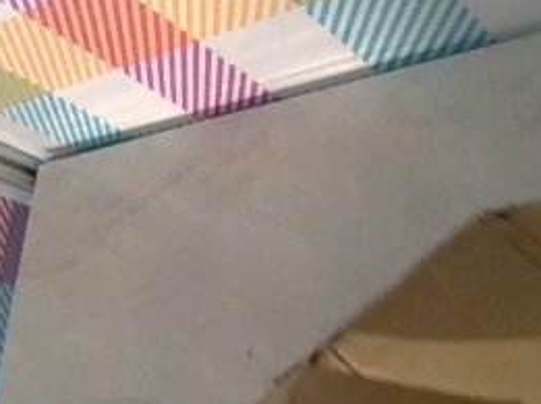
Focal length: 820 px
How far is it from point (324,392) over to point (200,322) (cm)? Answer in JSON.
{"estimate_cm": 41.8}

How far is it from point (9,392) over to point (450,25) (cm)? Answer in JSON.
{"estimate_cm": 49.3}

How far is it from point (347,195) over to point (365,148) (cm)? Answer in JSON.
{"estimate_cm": 3.4}

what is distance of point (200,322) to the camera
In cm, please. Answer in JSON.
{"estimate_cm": 59.0}

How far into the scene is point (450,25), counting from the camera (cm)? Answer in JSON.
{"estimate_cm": 50.5}

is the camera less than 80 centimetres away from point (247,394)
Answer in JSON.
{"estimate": true}

